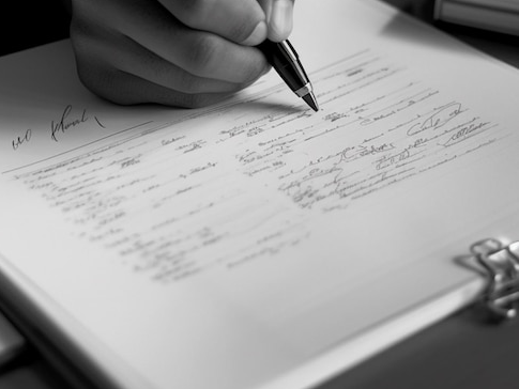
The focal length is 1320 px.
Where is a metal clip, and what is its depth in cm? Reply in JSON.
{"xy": [499, 276], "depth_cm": 49.5}
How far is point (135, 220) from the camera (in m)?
0.522
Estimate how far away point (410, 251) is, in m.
0.504
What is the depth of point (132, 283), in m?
0.495
